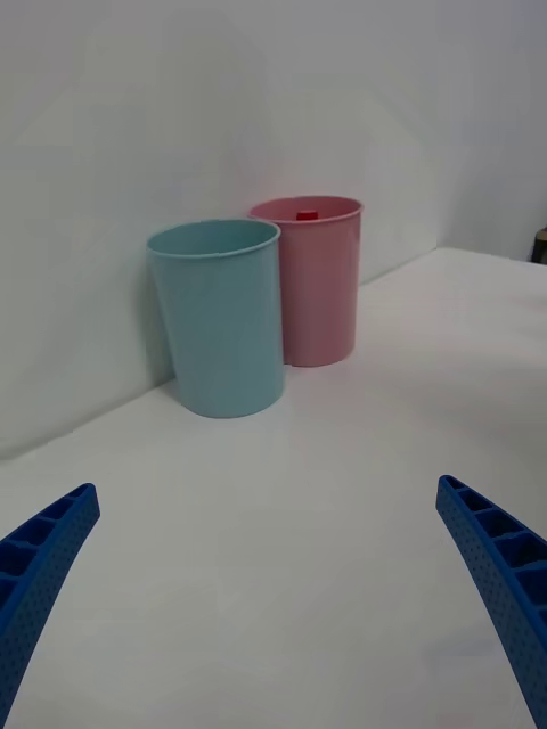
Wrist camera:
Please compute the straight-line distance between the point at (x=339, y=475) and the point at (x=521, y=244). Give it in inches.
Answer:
Around 53.9 in
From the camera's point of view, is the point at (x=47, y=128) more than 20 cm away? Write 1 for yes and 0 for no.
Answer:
1
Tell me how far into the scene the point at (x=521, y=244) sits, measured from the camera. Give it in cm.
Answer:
Around 149.2 cm
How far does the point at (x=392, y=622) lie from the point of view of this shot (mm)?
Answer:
Around 344 mm
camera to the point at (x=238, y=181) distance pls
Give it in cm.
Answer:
Around 64.1 cm
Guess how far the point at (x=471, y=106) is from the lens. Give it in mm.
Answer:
Around 979 mm
